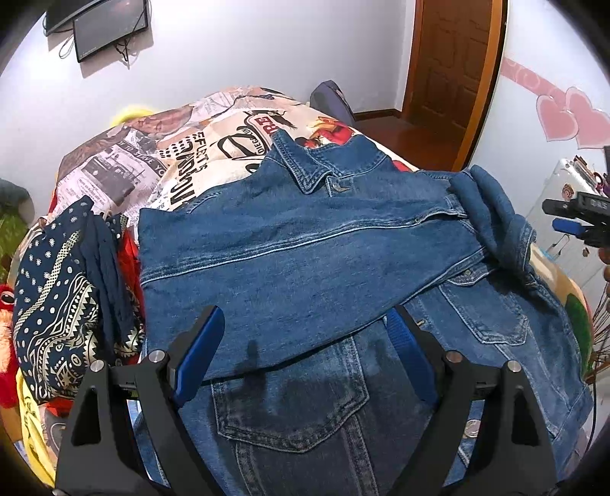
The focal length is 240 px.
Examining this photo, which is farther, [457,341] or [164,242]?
[164,242]

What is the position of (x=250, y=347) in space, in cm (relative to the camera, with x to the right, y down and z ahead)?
(-4.2, 7.7, 16.4)

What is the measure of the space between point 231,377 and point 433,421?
151 mm

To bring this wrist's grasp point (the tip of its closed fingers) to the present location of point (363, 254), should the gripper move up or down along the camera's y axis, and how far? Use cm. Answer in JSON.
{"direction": "up", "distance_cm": 2.7}

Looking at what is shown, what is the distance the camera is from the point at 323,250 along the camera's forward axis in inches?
8.94

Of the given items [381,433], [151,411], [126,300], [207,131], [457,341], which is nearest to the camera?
[151,411]

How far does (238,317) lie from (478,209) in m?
0.316

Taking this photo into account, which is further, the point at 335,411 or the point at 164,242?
the point at 164,242

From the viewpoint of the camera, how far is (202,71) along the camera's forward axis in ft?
2.955

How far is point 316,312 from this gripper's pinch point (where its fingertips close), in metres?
0.059

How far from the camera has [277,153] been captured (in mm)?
293

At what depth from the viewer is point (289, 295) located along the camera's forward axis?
0.638ft

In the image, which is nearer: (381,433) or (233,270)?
(381,433)

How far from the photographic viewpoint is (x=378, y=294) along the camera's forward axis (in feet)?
0.633

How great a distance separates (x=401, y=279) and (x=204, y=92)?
4.425 feet

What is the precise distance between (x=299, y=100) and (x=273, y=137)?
4.366 feet

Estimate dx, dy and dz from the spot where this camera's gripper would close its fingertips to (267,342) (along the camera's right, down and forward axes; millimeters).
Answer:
(-28, 39, 37)

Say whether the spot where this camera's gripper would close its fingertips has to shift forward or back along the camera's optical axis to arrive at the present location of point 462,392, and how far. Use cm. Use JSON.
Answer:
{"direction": "back", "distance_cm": 8.0}

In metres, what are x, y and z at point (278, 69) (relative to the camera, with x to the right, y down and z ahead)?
(-0.161, -1.064, 1.110)

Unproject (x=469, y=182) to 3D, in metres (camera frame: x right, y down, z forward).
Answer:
(0.240, -0.094, 0.272)

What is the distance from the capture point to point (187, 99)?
0.968 metres

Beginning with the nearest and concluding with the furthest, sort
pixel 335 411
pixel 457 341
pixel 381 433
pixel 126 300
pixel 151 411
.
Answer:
1. pixel 151 411
2. pixel 381 433
3. pixel 335 411
4. pixel 457 341
5. pixel 126 300

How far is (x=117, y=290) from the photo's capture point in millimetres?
188

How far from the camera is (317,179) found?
0.290 metres

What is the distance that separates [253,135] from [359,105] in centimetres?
160.3

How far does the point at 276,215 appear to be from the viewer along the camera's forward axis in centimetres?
25.5

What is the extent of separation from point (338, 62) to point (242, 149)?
4.672ft
